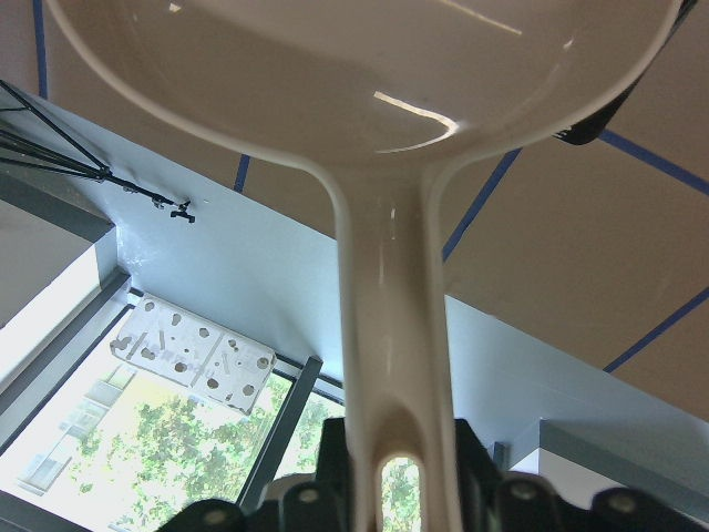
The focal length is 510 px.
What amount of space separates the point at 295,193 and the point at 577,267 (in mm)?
302

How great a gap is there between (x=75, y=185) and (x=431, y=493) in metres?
1.972

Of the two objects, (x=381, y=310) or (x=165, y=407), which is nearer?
(x=381, y=310)

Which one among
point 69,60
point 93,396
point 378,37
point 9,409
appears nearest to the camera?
point 378,37

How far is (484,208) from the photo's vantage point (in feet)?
1.647

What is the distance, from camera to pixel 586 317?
1.806 ft

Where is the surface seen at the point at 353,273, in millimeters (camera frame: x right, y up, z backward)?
(-1, -1, -143)

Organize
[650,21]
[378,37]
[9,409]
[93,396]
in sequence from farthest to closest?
[93,396] → [9,409] → [378,37] → [650,21]

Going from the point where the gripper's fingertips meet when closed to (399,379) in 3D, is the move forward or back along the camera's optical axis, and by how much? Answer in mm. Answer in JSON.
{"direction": "back", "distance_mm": 25}

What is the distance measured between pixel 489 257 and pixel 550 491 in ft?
1.437

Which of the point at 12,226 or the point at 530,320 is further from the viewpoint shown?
the point at 12,226

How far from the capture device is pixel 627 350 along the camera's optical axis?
56.3 centimetres

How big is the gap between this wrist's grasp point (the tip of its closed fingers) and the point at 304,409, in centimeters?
193.1

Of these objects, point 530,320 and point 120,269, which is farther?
point 120,269

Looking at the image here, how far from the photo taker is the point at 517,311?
0.572 metres

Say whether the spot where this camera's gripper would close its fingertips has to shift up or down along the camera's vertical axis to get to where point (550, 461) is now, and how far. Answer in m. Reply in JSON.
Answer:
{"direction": "down", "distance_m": 0.626}

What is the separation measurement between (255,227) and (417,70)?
1.503 m

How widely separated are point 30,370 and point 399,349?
1.995 metres

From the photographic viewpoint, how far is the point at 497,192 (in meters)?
0.487

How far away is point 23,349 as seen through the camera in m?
1.692

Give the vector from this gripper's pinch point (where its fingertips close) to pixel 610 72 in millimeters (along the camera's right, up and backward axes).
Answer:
(68, 120, -2)

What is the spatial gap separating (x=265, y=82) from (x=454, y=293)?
16.48 inches

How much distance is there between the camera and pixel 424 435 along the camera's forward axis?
13.2 centimetres

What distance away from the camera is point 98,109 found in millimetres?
560

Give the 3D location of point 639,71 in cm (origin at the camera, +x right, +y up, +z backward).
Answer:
(8.6, 6.0, -15.6)

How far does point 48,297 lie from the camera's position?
169.6 centimetres

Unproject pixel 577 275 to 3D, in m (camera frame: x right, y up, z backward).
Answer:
(0.223, -0.007, -0.520)
